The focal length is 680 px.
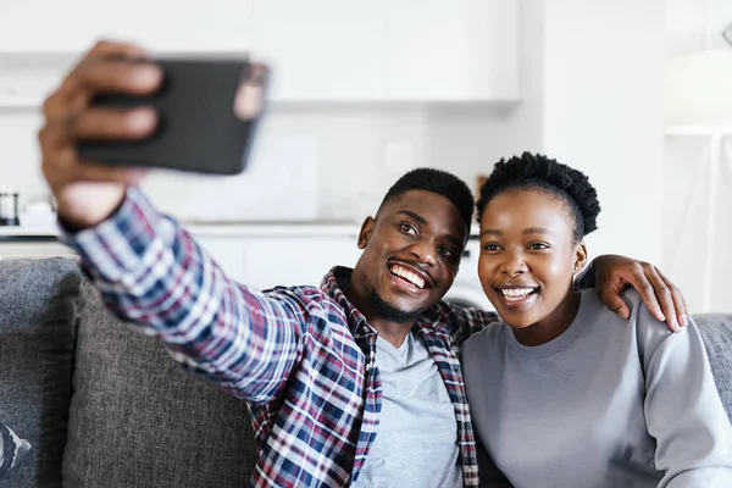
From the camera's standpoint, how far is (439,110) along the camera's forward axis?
4.11 metres

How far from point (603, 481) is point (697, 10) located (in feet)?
11.9

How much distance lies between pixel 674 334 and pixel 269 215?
324cm

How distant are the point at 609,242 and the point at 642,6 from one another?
116 centimetres

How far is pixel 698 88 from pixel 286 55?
2066 millimetres

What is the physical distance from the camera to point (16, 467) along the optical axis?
121cm

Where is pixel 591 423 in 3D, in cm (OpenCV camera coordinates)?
(37, 30, 113)

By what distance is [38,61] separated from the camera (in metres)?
3.93

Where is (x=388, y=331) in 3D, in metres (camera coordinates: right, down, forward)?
(0.04, 0.16, 1.29)

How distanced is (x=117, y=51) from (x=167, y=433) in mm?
828

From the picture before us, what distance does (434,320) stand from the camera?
1394 millimetres

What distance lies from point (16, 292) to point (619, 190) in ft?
9.42

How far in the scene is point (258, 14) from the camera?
3.67 metres

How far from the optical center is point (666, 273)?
3.95 m

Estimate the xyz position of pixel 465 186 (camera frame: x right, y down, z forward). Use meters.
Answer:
(0.21, -0.12, 1.43)

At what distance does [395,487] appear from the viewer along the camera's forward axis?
1.11m

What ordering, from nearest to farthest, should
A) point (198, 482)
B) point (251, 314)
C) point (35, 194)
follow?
point (251, 314) < point (198, 482) < point (35, 194)

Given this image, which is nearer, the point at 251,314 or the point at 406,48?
the point at 251,314

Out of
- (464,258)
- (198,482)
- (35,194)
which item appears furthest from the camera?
(35,194)

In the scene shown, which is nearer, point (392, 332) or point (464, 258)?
point (392, 332)

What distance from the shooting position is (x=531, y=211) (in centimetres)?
122

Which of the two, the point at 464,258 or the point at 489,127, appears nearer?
the point at 464,258

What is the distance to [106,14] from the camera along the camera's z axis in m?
3.66
